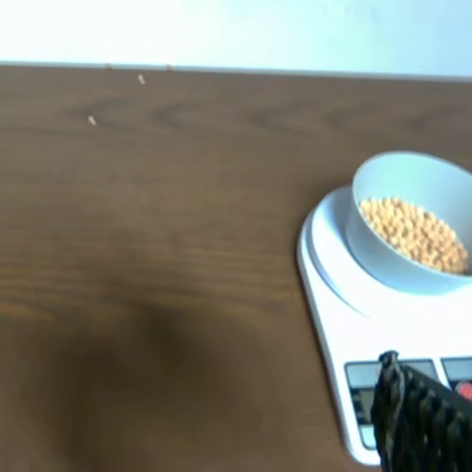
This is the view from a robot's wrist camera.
Where does the bowl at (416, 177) sit laterally compared with the fingertips (mm)?
=> The left/right gap between the gripper fingers and the bowl measures 193 millimetres to the right.
Which way, and how far, should the hand shift sideways to be centered on the scale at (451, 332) (mm)?
=> To be in line with the scale, the fingertips should slide 201 millimetres to the right.
After a 500 millimetres push forward along its pointing axis, is the end effector still shy of the bowl?
=> Nope.
